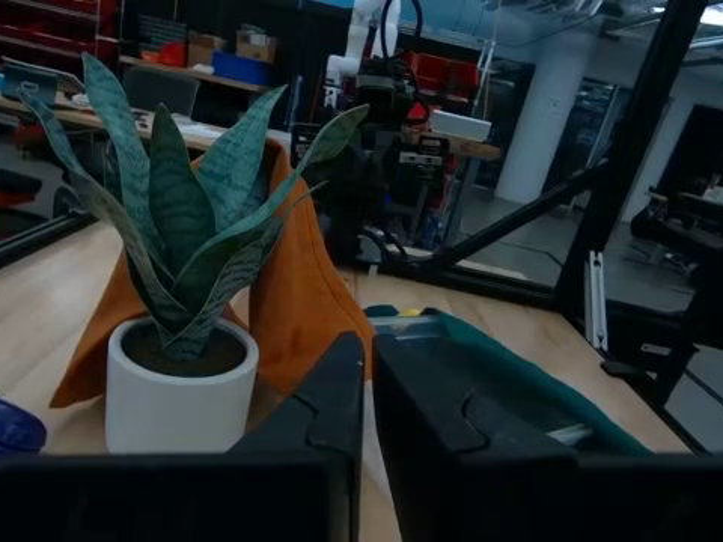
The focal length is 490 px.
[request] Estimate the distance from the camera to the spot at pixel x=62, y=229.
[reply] About 23.9 in.
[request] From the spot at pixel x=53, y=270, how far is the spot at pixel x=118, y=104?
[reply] About 12.3 in.
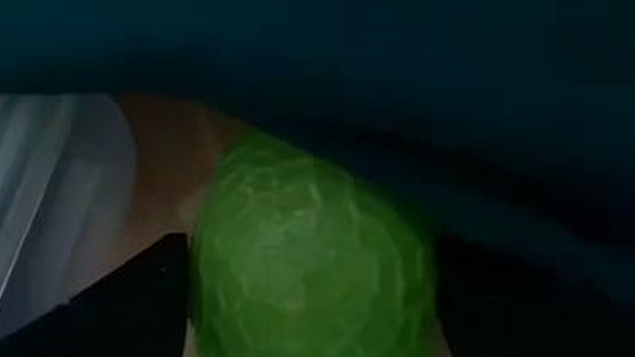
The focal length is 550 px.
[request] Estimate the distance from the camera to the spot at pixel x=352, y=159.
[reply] About 3.4 in.
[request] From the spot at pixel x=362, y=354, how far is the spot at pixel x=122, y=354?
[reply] About 1.5 in.
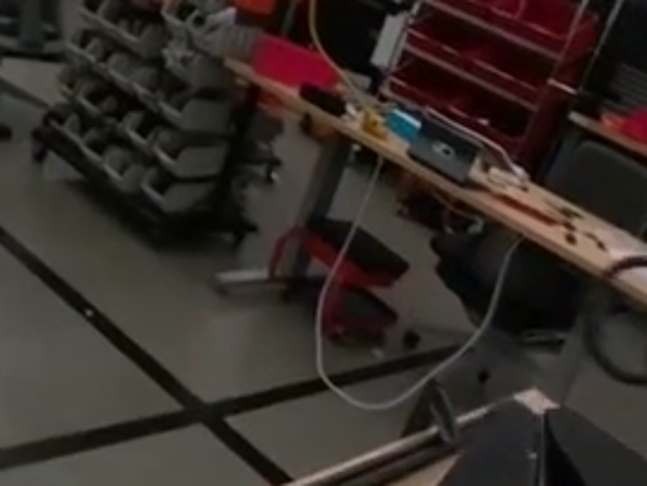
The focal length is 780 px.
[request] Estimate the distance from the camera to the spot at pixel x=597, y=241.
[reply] About 85.4 in.
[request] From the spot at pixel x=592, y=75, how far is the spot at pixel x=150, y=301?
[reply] About 111.2 in.
